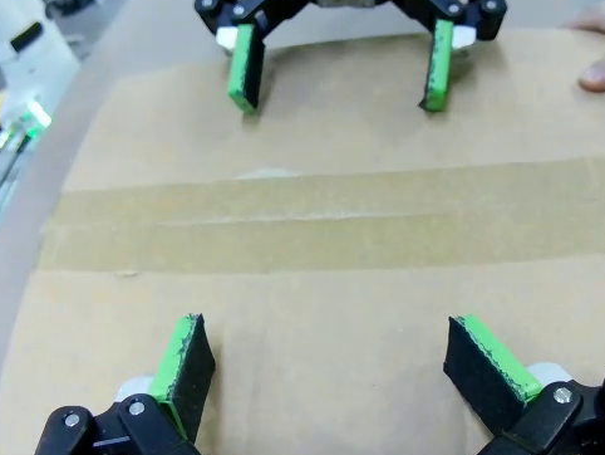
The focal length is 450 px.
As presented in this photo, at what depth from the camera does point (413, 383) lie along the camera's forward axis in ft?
0.446

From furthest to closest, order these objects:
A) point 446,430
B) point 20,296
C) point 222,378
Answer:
point 20,296
point 222,378
point 446,430

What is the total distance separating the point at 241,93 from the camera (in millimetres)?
201

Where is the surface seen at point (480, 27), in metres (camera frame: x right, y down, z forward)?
(0.083, -0.093, 0.189)

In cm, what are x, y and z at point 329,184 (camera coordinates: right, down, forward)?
(1.1, -1.8, 18.8)

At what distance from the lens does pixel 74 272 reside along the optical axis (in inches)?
7.41

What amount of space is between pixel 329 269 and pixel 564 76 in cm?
15.6

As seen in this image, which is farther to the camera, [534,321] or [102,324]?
[102,324]

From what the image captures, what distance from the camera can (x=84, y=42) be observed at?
2.335m

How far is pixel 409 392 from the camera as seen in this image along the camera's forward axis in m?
0.134

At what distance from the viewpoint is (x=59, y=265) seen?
19.2 centimetres

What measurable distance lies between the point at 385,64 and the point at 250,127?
78 mm

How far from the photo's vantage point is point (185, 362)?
0.375 feet

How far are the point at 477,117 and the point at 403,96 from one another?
3.8cm

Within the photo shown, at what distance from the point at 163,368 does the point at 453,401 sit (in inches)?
3.33

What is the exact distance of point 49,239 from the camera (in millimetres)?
202

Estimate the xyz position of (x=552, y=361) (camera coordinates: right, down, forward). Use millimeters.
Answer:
(80, 44, 128)

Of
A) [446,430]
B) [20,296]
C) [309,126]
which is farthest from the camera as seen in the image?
[20,296]

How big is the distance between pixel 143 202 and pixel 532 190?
6.66 inches

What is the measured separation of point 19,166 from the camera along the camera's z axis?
599mm

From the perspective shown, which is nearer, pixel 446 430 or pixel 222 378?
pixel 446 430

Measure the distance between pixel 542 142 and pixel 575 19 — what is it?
0.368 feet
